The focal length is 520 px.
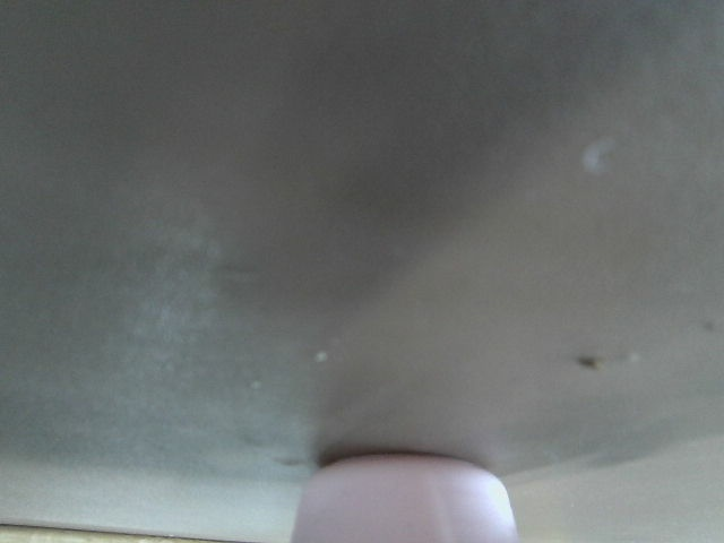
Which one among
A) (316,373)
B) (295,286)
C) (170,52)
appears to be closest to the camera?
(170,52)

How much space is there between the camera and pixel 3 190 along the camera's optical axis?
2.00 inches

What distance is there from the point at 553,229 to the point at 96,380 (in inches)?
3.26

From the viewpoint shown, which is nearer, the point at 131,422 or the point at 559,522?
the point at 131,422

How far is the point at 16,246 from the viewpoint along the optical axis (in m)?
0.06

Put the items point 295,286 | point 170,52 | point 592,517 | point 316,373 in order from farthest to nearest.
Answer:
point 592,517 > point 316,373 > point 295,286 > point 170,52

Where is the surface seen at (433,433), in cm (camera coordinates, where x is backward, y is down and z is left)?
(-11.7, 3.7, -1.6)

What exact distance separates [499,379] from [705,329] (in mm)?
31

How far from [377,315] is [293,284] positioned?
13 mm

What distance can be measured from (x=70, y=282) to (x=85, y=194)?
19 millimetres

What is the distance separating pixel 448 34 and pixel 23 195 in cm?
4.3

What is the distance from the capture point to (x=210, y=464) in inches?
5.87

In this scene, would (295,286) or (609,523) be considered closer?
(295,286)

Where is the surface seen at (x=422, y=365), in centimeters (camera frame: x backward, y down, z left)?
(-8.5, 1.6, -1.0)

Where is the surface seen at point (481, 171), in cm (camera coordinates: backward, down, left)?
(-4.7, -0.9, -1.1)

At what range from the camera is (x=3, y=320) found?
75 millimetres

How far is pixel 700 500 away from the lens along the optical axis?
0.584ft

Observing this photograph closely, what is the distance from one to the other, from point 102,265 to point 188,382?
0.125 ft

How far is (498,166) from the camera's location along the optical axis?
0.153ft

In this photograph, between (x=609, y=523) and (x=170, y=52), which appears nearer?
(x=170, y=52)

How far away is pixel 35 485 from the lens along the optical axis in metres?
0.19

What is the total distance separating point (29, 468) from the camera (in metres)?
0.16

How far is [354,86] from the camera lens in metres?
0.04
